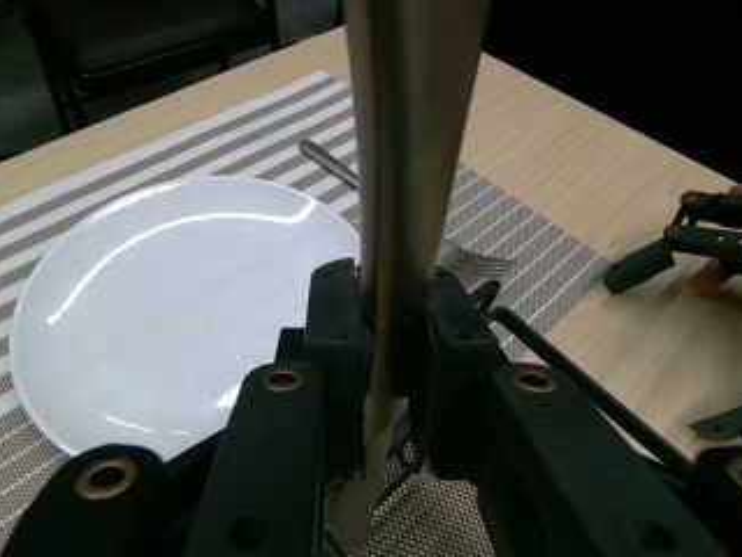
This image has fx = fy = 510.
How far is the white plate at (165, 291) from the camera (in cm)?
29.5
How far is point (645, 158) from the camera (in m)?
0.405
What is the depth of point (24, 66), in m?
1.571
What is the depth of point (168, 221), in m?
0.326
